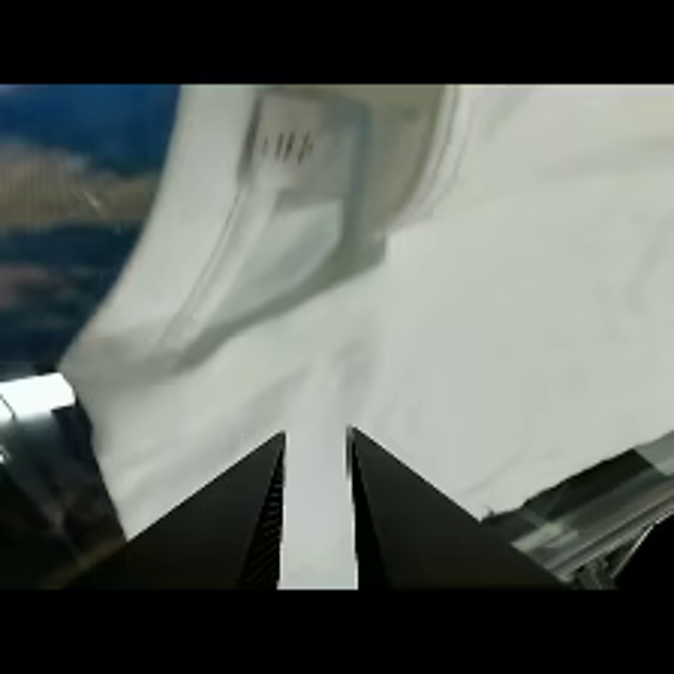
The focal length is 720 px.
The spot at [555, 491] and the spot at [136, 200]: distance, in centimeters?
43.3 centimeters
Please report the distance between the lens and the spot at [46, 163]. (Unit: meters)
0.172 meters
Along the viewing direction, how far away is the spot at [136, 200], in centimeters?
19.1 centimeters
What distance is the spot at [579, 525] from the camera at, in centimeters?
61.4 centimeters
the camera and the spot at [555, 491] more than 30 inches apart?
No
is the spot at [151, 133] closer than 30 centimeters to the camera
Yes
